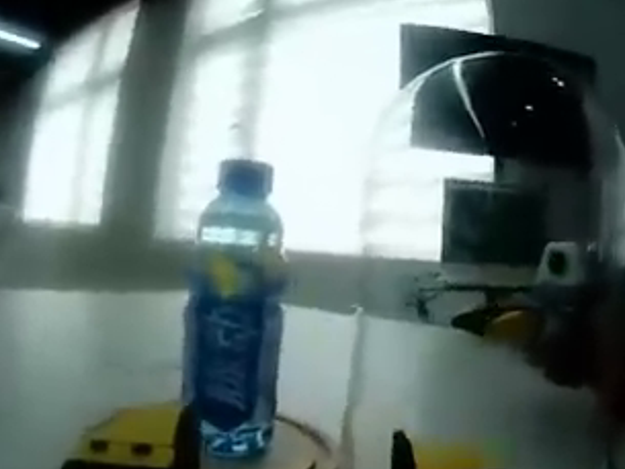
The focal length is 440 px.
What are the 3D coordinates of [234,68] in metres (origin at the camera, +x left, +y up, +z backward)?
(0.403, 0.867, -2.140)

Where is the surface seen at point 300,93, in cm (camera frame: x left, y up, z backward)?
(5.3, 63.4, -188.9)

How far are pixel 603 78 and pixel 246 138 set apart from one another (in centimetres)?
157.1

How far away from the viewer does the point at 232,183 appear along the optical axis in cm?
29.6

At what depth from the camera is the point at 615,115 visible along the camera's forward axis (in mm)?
1078

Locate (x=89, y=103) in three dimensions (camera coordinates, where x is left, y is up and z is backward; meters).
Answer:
(1.732, 1.019, -2.968)

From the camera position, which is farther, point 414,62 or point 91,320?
point 414,62

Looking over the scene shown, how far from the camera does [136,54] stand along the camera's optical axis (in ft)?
8.810

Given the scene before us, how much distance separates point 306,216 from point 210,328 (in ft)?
5.077

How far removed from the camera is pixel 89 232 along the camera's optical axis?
2.807 meters

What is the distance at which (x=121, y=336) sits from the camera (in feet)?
2.177

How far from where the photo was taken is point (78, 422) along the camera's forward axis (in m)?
0.317

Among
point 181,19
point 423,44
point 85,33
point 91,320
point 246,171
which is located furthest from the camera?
point 85,33

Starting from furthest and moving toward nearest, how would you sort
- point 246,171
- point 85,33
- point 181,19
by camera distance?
point 85,33
point 181,19
point 246,171

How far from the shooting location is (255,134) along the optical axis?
6.636 ft

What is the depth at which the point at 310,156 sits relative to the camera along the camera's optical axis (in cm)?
183.5

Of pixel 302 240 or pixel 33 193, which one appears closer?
pixel 302 240

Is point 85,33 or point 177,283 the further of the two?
point 85,33

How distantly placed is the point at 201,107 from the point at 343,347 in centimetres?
184.8

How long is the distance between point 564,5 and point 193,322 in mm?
1576

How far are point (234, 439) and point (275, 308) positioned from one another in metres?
0.101

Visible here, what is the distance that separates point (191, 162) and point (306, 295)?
101.4 centimetres

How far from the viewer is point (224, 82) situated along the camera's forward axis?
2169mm
